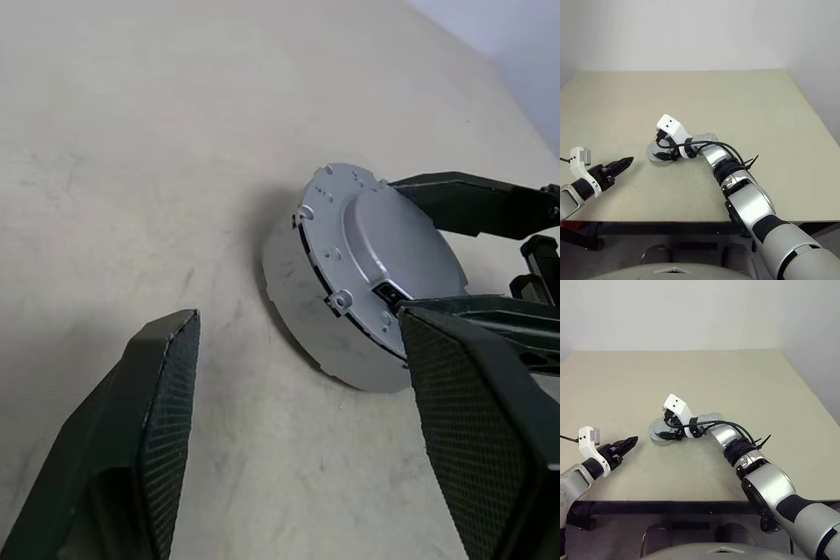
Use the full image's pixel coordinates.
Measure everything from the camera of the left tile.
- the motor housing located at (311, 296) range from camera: 15.2 cm
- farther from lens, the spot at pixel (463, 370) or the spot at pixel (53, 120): the spot at pixel (53, 120)
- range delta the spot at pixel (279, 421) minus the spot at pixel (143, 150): -3.2 cm
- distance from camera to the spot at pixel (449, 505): 8.0 cm
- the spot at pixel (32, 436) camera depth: 10.7 cm
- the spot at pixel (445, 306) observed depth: 14.4 cm
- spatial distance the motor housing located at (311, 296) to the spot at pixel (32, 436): 8.9 cm
